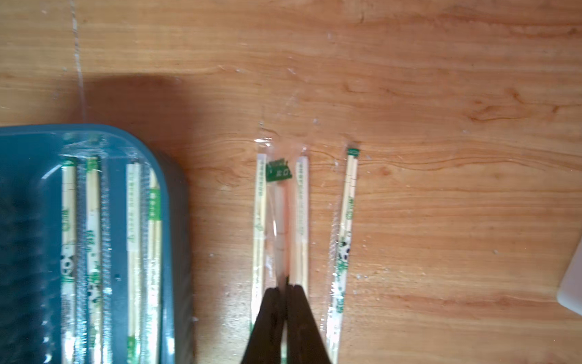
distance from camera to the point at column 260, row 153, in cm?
21.4 centimetres
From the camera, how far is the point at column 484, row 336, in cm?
23.3 centimetres
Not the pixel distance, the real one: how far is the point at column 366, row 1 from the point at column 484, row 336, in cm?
31.7 centimetres
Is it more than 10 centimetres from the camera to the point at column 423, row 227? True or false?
true
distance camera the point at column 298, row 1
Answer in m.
0.209 metres
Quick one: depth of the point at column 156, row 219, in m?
0.209 metres
